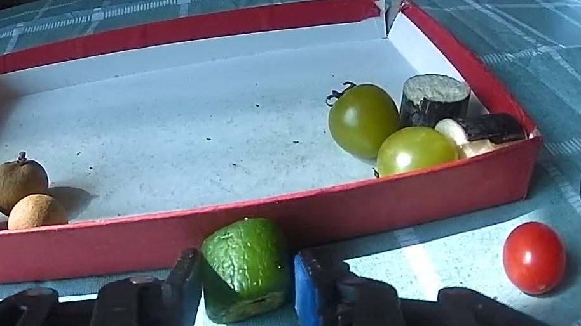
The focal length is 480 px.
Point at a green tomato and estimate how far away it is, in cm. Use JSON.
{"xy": [362, 115], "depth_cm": 21.0}
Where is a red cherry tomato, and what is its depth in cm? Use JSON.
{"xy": [532, 250], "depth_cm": 14.2}
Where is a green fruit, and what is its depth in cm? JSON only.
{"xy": [416, 146], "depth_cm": 18.0}
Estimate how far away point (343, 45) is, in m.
0.326
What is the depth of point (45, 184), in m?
0.210
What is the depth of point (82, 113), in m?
0.284
